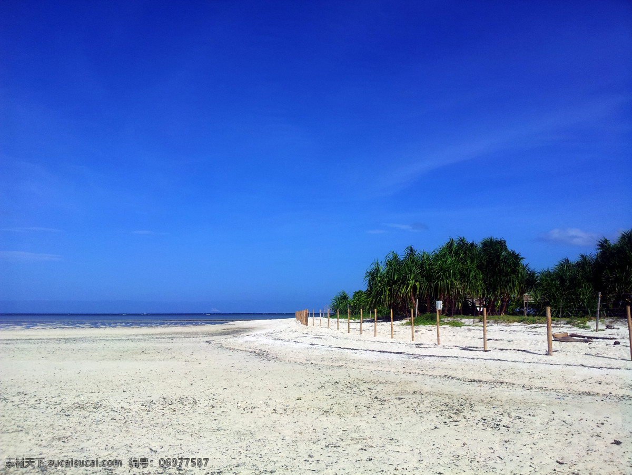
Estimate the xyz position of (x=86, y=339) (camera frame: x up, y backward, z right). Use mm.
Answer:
(-6939, -28750, -15654)

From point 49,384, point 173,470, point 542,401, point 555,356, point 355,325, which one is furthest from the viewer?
point 355,325

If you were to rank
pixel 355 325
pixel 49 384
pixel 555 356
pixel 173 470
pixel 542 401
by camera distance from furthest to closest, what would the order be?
1. pixel 355 325
2. pixel 555 356
3. pixel 49 384
4. pixel 542 401
5. pixel 173 470

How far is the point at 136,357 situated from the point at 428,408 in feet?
42.8

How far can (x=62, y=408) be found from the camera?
8.55 meters

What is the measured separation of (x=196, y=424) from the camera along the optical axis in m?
7.42

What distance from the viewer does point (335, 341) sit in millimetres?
21359

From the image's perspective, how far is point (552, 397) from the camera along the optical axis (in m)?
8.84

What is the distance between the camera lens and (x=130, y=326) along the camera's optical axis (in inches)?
2098

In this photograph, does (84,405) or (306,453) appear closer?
(306,453)

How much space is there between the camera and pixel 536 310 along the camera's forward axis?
28469mm

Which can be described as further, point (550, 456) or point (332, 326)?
point (332, 326)

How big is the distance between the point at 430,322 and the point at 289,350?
14.0m

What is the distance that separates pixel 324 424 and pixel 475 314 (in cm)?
2790

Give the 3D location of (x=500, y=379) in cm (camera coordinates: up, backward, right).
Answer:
(-365, -1080, 472)

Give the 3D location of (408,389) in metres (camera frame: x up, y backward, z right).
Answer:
(-3.61, -10.04, 2.20)

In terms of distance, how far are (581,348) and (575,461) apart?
10816mm

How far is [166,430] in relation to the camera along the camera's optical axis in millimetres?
7113

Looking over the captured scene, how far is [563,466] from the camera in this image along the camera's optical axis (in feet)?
18.0

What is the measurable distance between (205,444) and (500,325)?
22.0 m

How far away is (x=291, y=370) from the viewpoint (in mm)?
12914

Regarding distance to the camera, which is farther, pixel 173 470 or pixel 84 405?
pixel 84 405

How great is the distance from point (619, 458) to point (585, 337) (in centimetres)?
1279
